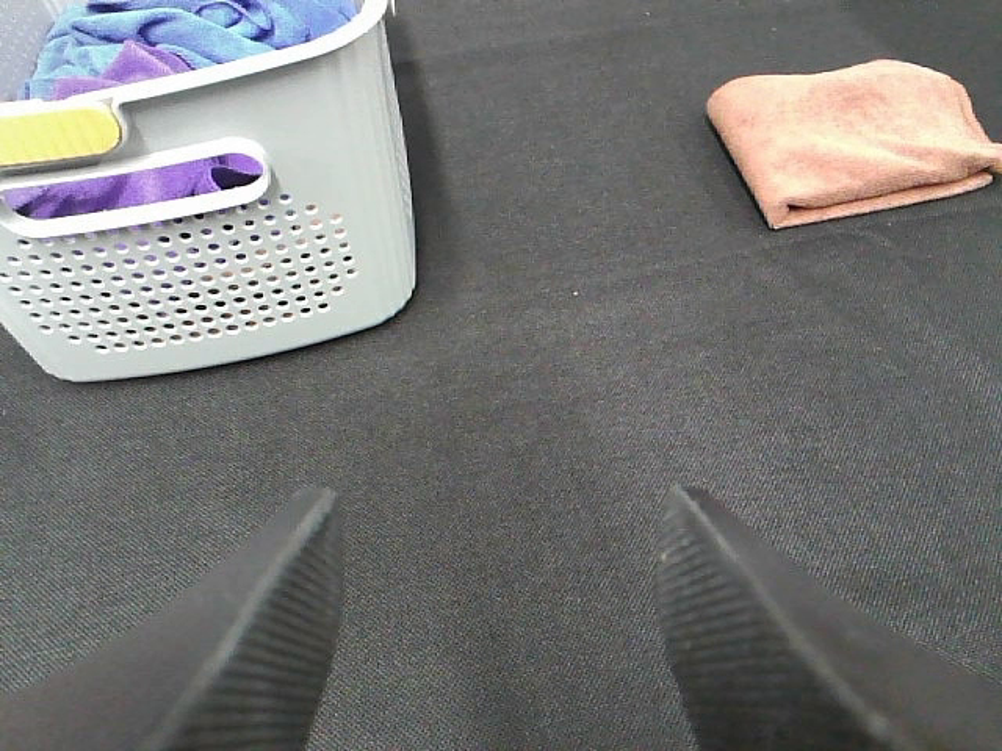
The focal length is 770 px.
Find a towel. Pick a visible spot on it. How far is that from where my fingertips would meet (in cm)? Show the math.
Where the fingertips would meet: at (497, 544), depth ~ 12.1 cm
Towel: at (882, 133), depth ~ 53.1 cm
Forward = object depth - fingertip depth = 53.1 - 12.1 = 41.0 cm
Right of the fingertips ~ 26.1 cm
Down from the fingertips ~ -17.3 cm
Distance = sqrt(forward**2 + right**2 + down**2) = sqrt(41.0**2 + 26.1**2 + (-17.3)**2) = 51.6 cm
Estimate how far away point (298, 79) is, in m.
0.331
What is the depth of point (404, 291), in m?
0.465
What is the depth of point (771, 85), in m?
0.555
